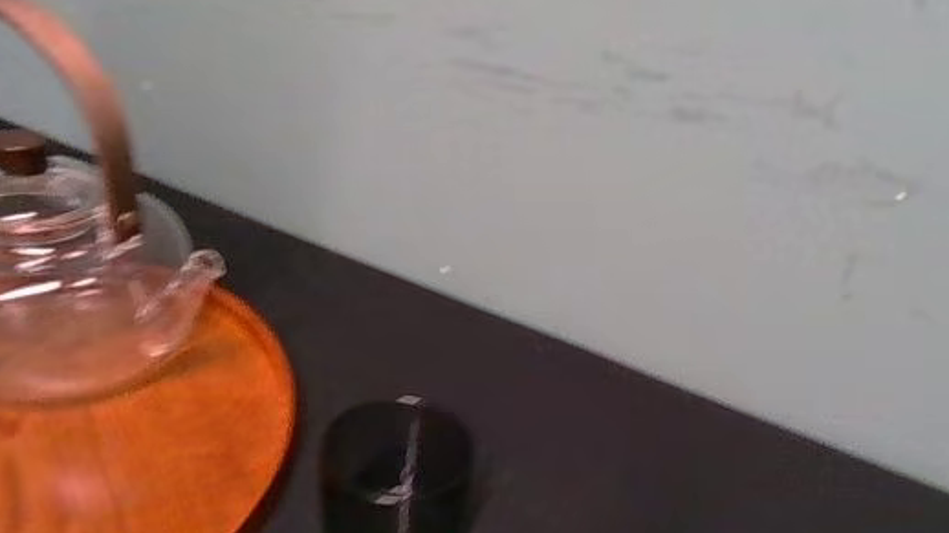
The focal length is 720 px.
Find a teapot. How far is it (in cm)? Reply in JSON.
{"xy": [66, 281], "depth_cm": 34.4}
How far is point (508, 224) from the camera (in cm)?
48.7
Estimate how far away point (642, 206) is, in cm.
43.9
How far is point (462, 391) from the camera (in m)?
0.435
